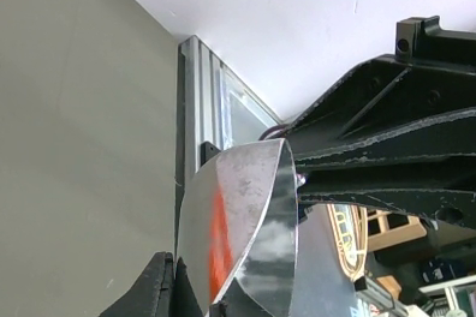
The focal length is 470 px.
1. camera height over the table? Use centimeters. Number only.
32.3
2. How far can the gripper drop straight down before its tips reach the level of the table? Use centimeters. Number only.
23.5
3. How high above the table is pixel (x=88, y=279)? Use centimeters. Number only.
0.0
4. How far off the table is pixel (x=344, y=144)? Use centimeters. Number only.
27.7
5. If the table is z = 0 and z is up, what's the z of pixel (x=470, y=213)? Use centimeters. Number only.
30.7
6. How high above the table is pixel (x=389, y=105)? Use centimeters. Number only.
29.4
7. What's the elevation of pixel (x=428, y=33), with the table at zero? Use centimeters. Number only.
31.7
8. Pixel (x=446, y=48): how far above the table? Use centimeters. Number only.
32.1
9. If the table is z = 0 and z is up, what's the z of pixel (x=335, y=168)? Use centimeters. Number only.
27.1
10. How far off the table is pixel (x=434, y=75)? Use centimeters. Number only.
31.4
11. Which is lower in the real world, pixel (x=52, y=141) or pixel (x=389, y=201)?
pixel (x=52, y=141)
